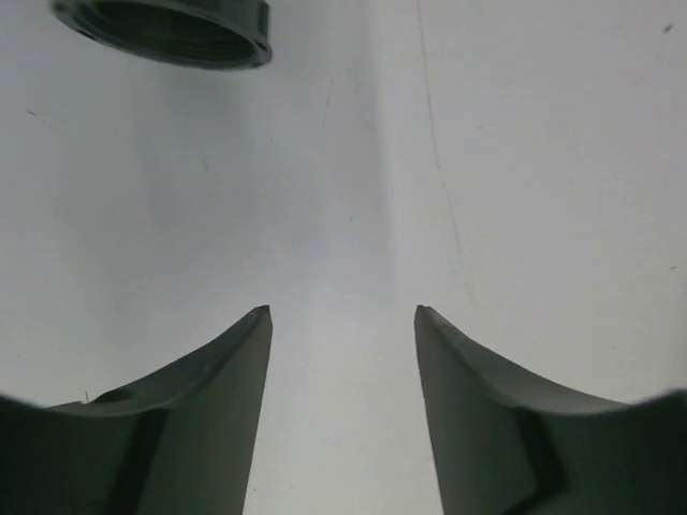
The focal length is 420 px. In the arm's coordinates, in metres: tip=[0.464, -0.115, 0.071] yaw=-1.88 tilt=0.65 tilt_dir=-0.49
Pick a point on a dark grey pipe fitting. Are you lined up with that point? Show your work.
Dark grey pipe fitting: pixel (213, 34)
Spot straight below the gripper: (329, 276)
Offset right in the image ≈ -0.044 m
Offset up in the image ≈ 0.102 m
Image right, in the arm's axes = (cos(yaw), sin(yaw)) = (cos(-1.88), sin(-1.88)) = (-0.304, -0.953)
Image up, in the arm's axes = (-sin(yaw), cos(yaw)) = (0.953, -0.304)
Move = offset right × image right + offset up × image up = -0.044 × (-0.304, -0.953) + 0.102 × (0.953, -0.304) = (0.111, 0.011) m
Target = tip + move = (0.464, -0.115) + (0.111, 0.011) = (0.575, -0.104) m
Distance to move = √(0.111² + 0.011²) = 0.112 m
Lined up (within 0.02 m)? 0.112 ≥ 0.02, so no
